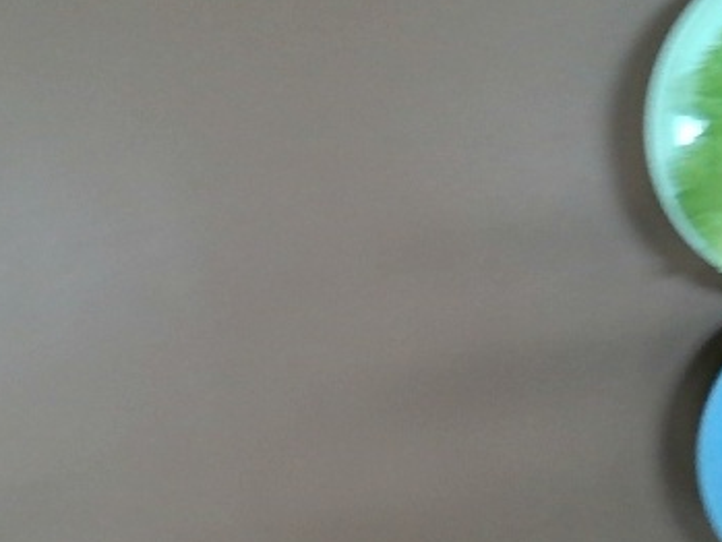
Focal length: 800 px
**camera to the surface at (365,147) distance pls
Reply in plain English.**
Roughly 484 mm from the viewpoint.

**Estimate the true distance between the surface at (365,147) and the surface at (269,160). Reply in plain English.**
Roughly 57 mm.

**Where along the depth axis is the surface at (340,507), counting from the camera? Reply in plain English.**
491 mm or so.

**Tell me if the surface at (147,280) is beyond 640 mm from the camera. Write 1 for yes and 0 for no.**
0

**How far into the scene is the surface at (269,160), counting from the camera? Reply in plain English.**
Somewhere near 479 mm.

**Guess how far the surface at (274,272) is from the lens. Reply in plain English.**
481 mm.

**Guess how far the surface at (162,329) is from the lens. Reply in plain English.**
476 mm.

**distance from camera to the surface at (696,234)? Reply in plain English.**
The camera is 483 mm from the surface at (696,234).

